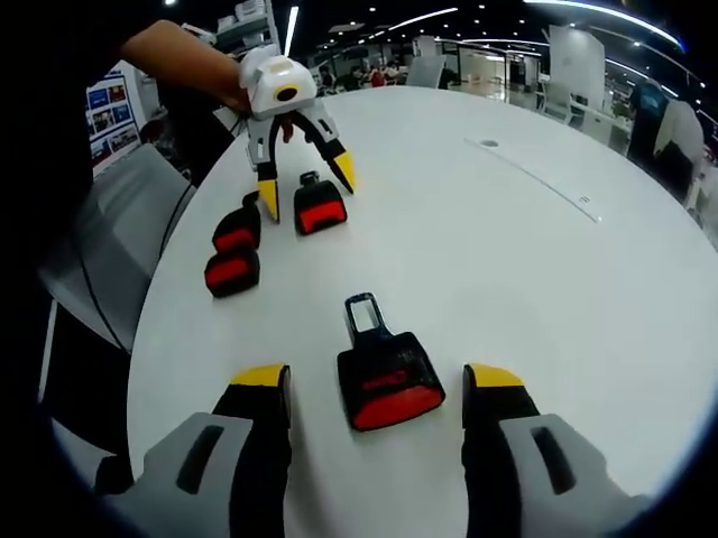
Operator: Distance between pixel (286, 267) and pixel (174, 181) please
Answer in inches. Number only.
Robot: 19.0
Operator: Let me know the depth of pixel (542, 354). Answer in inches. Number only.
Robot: 4.7
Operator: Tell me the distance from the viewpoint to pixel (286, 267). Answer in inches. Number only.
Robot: 8.5
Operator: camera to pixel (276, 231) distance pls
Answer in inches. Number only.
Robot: 10.2
